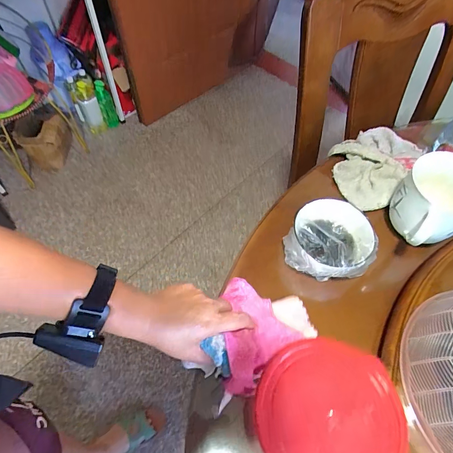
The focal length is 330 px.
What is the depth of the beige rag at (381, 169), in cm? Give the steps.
Edge pixels: (392, 130), (344, 198)
Actual size ≈ 15.8 cm
Size in the image = √((392 − 344)² + (198 − 130)²) = 83 px
Distance = focal length × actual size ÷ size in the image = 330 × 15.8 ÷ 83 = 62.8 cm
